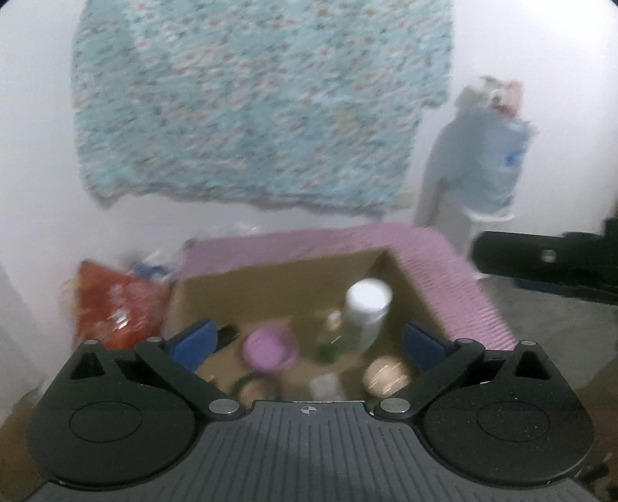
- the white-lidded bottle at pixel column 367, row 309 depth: 325 mm
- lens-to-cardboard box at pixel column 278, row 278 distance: 396 mm
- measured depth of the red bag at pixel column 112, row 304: 666 mm
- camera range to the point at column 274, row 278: 395 mm
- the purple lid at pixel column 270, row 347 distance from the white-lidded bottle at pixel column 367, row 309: 153 mm
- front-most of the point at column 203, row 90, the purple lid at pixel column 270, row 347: the purple lid at pixel column 270, row 347
